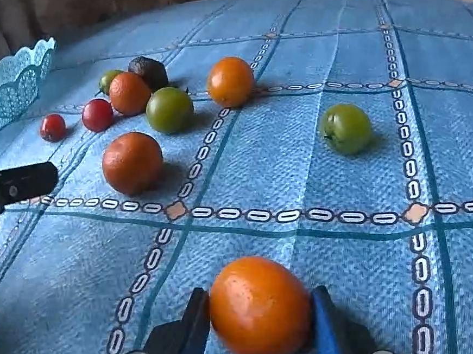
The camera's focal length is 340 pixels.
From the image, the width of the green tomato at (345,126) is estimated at 3.0 centimetres.
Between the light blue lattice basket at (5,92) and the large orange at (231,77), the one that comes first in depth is the large orange.
